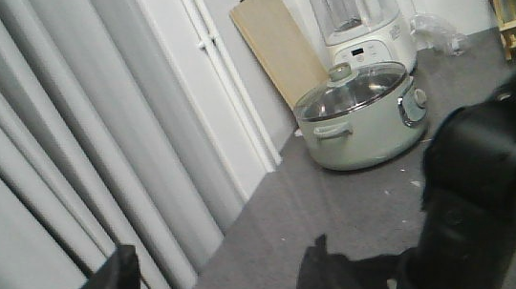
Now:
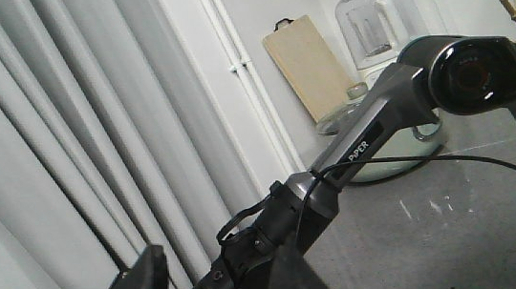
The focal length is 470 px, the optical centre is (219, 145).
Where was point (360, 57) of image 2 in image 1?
[329, 32]
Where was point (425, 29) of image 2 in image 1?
[396, 4]
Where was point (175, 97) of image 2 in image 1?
[142, 80]
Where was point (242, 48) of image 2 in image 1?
[210, 21]
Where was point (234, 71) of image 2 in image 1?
[203, 47]
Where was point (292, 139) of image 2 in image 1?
[263, 121]
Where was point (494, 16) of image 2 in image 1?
out of view
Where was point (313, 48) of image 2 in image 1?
[280, 21]
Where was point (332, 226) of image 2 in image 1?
[320, 222]
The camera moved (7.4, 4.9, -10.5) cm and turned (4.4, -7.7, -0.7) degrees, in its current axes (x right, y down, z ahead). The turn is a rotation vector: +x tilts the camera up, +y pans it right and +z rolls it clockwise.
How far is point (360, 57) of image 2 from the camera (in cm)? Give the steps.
In image 1: (329, 32)
Lens distortion: small
With the camera's turn undone = (329, 32) rotated by (-4.4, 7.7, 0.7) degrees = (397, 67)
Shift in x = 397 - 360 = 37 px
Pixels from centre = 397 - 219 = 178 px
Depth = (focal length * move right - pixels from centre * move ahead) / shift = (470 * 7.4 - 178 * (-10.5)) / 37 = (3478 - (-1869)) / 37 = 5347 / 37 = 144.5 cm
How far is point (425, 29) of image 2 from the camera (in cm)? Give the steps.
In image 1: (396, 4)
Lens distortion: small
With the camera's turn undone = (396, 4) rotated by (-4.4, 7.7, 0.7) degrees = (470, 38)
Shift in x = 470 - 425 = 45 px
Pixels from centre = 470 - 219 = 251 px
Depth = (focal length * move right - pixels from centre * move ahead) / shift = (470 * 7.4 - 251 * (-10.5)) / 45 = (3478 - (-2635.5)) / 45 = 6113.5 / 45 = 135.9 cm
